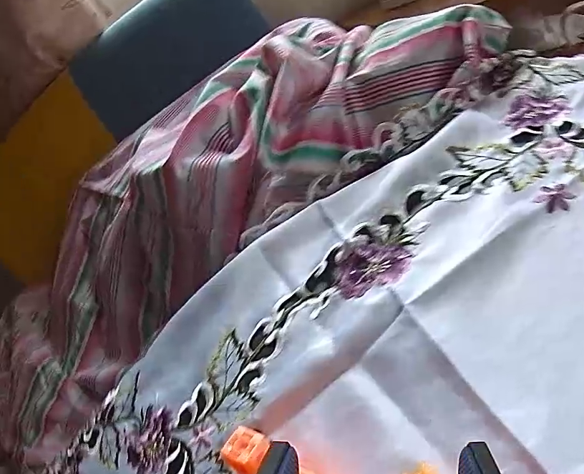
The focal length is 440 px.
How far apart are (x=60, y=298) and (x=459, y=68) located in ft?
2.217

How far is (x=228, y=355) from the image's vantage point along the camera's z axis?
1.146ft

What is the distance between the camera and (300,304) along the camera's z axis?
339mm

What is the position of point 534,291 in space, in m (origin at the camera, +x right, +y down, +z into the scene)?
(0.139, 0.027, 0.225)

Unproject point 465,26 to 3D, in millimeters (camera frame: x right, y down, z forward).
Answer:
(171, -240, 415)

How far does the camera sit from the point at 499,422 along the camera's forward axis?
0.183 m

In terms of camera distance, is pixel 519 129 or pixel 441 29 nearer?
pixel 519 129

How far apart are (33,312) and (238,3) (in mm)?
714

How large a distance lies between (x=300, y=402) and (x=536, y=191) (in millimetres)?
221

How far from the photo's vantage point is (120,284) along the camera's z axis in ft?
1.940

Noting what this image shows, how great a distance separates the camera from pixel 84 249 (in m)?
0.674

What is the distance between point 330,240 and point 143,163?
32.1 centimetres

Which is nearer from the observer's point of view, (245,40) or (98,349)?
(98,349)

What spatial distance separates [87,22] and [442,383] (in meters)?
0.970

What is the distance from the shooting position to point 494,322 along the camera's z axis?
225 millimetres

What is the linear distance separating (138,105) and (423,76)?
1.980 ft

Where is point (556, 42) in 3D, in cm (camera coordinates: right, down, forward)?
(47.0, -40.7, 67.8)

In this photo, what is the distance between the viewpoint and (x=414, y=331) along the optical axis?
0.832 feet

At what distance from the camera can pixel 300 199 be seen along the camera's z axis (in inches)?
17.40

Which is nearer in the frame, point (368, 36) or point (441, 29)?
point (441, 29)

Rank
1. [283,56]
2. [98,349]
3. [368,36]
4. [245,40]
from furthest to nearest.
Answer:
[245,40] → [98,349] → [368,36] → [283,56]

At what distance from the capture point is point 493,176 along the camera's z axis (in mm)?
318

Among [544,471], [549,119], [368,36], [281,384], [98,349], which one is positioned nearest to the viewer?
[544,471]
